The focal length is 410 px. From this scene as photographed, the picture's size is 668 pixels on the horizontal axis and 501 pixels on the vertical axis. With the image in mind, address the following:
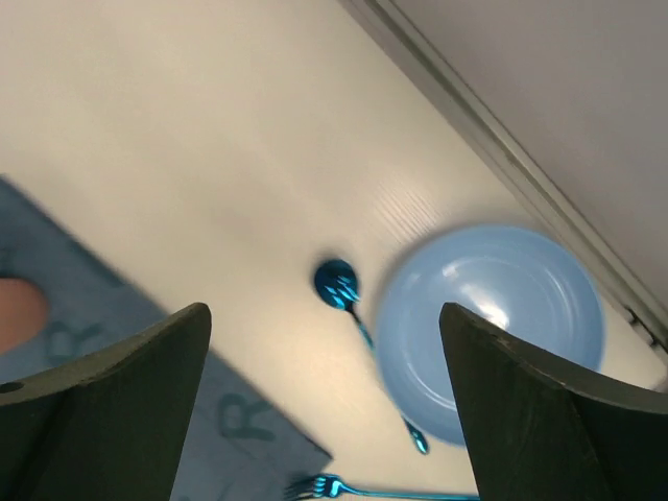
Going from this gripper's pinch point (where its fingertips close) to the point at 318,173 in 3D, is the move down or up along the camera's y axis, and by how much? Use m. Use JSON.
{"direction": "up", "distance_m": 0.091}

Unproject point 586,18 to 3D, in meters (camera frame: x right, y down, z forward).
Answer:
(0.138, -0.129, 0.222)

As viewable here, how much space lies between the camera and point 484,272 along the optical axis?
1.210ft

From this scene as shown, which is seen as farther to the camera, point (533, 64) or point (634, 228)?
point (634, 228)

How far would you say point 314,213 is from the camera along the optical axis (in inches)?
14.44

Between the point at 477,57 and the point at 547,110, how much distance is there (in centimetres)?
7.0

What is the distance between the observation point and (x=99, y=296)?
0.375 m

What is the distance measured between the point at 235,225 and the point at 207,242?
30mm

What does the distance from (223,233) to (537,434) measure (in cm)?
32.5

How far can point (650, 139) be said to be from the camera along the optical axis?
252 mm

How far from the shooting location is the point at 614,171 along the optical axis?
11.87 inches

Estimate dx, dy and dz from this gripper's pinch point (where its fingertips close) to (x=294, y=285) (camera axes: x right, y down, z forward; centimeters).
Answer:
(-3.2, 0.8, 22.4)

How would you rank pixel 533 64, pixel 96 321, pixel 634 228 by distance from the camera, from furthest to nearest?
pixel 96 321 > pixel 634 228 > pixel 533 64

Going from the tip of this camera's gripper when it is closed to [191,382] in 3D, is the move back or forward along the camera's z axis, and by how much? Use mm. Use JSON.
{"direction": "back", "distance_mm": 21}

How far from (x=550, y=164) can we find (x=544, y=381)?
0.339 meters

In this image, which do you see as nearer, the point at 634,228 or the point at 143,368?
the point at 143,368

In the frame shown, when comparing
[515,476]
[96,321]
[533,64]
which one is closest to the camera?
[515,476]

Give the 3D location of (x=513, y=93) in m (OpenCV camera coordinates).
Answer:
(0.145, -0.130, 0.328)

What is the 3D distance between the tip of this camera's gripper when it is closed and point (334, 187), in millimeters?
230

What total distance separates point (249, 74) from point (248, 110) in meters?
0.031

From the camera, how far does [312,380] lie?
0.381 m

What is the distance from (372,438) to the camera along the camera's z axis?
386 mm

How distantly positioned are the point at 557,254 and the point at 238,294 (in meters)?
0.284

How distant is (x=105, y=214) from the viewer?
369 millimetres

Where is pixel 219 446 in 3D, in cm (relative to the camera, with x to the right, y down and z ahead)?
(-10.9, 18.3, 38.7)

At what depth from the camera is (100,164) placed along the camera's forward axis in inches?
14.39
